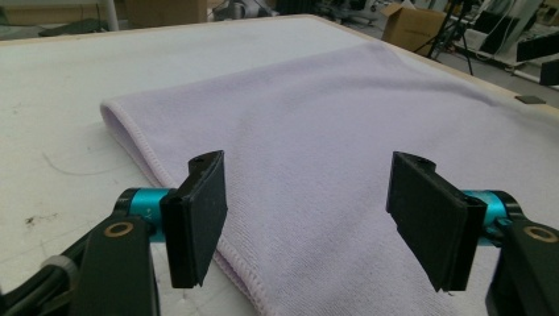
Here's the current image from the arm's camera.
Pick the nearer of the spot at pixel column 334, row 142 and the spot at pixel column 433, row 99. Reply in plain English.
Pretty sure it's the spot at pixel column 334, row 142.
I need to know which is nearer the camera, the spot at pixel column 437, row 23 or the spot at pixel column 471, row 285. Reply in plain English.
the spot at pixel column 471, row 285
Check: the spot at pixel column 292, row 53 nearer than 61 cm to camera? (yes/no)
Yes.
Give the depth of the spot at pixel column 462, row 21 relative to the camera. Reply in plain English.
About 275.2 cm from the camera.
